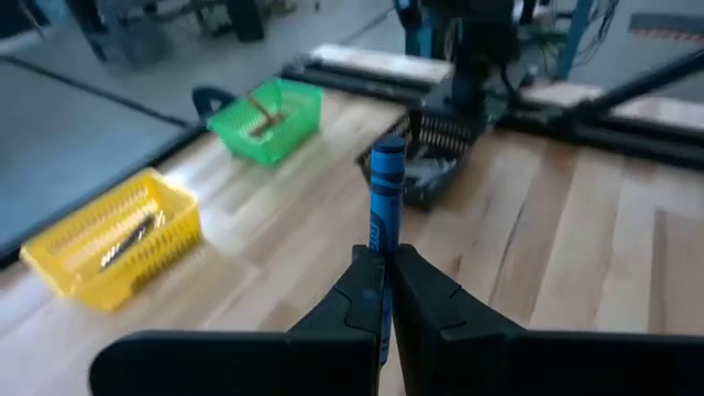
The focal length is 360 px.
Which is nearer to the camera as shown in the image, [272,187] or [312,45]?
[272,187]

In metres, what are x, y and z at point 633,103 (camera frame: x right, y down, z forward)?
(0.445, -0.155, 0.562)

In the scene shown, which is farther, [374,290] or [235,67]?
[235,67]

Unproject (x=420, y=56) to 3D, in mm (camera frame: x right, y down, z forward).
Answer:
(337, -732, 1801)

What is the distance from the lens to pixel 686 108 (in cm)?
54.2

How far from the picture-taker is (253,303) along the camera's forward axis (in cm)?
36.4

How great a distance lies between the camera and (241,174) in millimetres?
519

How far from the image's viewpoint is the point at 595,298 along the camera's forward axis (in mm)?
335

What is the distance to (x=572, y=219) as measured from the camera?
40.7cm

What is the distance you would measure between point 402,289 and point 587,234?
0.395m

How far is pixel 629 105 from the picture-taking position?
56.0 centimetres

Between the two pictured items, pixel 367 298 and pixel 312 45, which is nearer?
pixel 367 298

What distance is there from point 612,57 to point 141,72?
3.747 meters

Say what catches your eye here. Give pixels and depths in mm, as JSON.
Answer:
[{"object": "black tray", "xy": [433, 165], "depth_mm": 480}, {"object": "blue crayon", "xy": [384, 193], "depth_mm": 91}]

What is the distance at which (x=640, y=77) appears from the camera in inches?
16.35

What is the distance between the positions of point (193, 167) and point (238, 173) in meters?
0.079

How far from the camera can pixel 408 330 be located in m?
0.078

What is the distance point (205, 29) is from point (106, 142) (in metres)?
2.051
